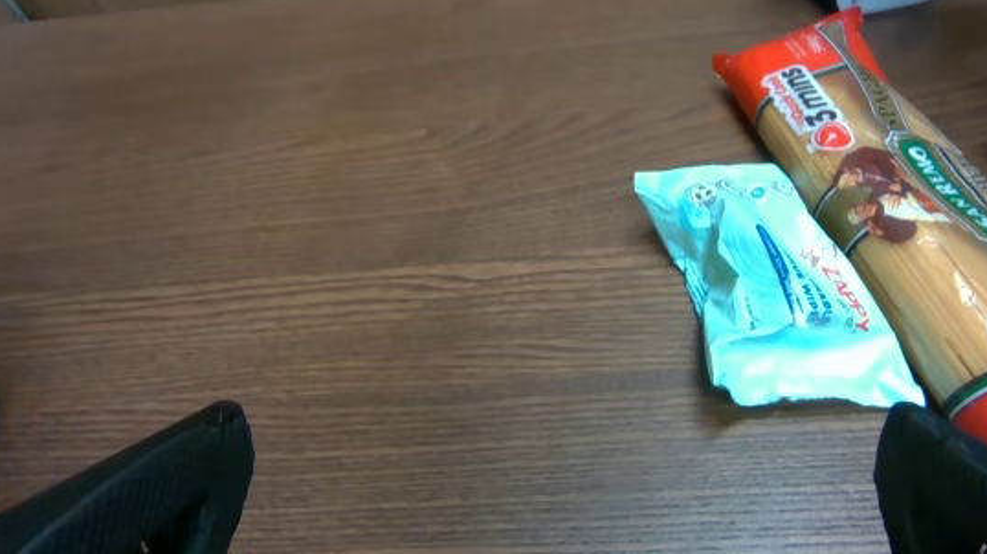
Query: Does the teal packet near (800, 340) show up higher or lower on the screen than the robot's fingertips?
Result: Higher.
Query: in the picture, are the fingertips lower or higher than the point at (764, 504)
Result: Higher.
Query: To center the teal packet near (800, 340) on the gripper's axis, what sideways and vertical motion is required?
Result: 98 millimetres right; 71 millimetres down.
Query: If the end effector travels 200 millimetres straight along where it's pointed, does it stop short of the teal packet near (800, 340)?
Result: No.
